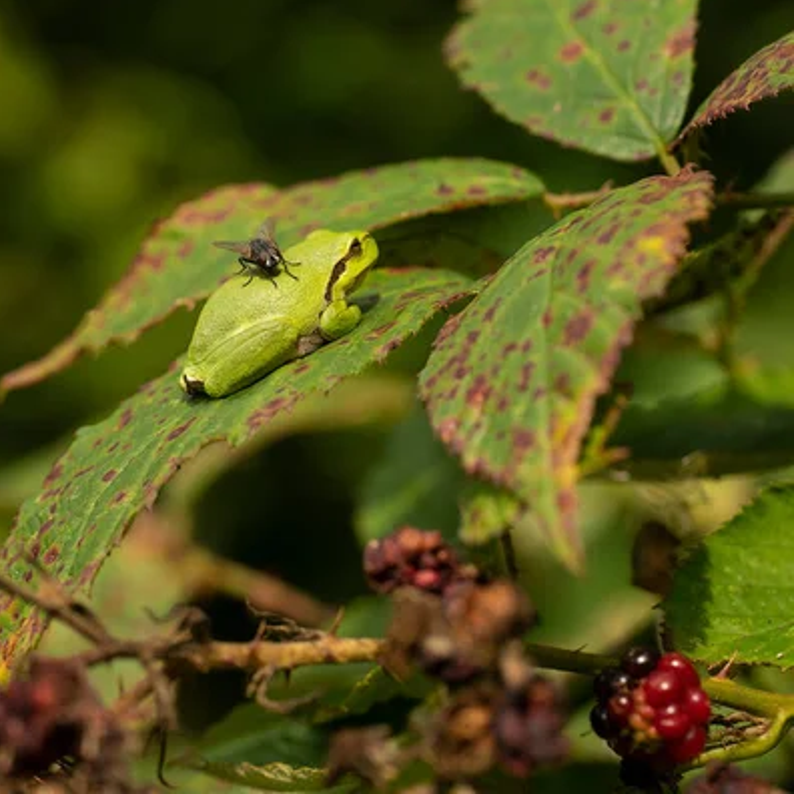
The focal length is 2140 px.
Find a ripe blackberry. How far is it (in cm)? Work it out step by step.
Location: (652, 710)
Opposite edges: (624, 656), (678, 764)
Apparent span = √((678 - 624)² + (764 - 656)²) = 121 px
Physical span ≈ 1.3 cm
Depth = focal length × physical span / apparent span = 2140 × 1.3 / 121 = 23.0 cm
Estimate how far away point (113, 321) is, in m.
0.339
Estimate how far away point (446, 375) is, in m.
0.246
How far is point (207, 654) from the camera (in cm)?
23.3
